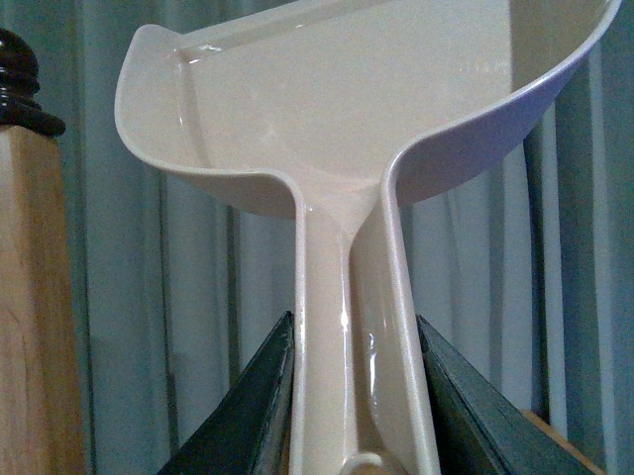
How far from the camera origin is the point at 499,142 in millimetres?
118

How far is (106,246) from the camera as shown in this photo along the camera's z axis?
748 mm

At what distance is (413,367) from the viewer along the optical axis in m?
0.08

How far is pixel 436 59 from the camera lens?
195 millimetres

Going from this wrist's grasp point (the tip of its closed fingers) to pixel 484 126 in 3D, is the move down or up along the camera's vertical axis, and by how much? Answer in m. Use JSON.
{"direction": "up", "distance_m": 0.050}

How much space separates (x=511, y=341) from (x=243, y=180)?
2.802ft

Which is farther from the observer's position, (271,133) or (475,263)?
(475,263)

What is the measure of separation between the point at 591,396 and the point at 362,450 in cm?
90.5

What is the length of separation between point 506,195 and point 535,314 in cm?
25.8

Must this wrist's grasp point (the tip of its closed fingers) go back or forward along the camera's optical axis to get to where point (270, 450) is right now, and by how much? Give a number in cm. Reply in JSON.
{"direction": "back", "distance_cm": 3.7}

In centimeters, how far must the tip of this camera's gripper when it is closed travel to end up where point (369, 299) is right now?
0.5

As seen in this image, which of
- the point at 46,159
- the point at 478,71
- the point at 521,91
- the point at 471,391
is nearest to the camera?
the point at 471,391

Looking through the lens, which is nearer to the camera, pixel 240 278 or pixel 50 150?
pixel 50 150

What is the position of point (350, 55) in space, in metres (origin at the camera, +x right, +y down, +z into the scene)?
(0.018, -0.102, 0.214)

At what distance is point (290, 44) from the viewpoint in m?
0.23

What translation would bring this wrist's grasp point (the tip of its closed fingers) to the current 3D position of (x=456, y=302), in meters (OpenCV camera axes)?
(0.281, 0.105, 0.718)

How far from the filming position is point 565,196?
784 mm

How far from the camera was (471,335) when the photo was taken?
2.709 feet

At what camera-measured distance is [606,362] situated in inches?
29.18

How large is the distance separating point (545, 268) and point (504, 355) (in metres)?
0.20

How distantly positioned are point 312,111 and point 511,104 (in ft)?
0.41

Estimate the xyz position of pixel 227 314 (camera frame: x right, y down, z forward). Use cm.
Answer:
(-18.0, 14.5, 80.4)

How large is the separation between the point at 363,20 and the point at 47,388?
16.22 inches

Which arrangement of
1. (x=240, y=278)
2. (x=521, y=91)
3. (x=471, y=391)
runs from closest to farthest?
1. (x=471, y=391)
2. (x=521, y=91)
3. (x=240, y=278)

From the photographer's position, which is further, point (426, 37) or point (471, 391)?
point (426, 37)

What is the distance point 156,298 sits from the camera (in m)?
0.80

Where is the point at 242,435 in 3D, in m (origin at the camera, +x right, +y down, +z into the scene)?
(-0.012, 0.031, 0.063)
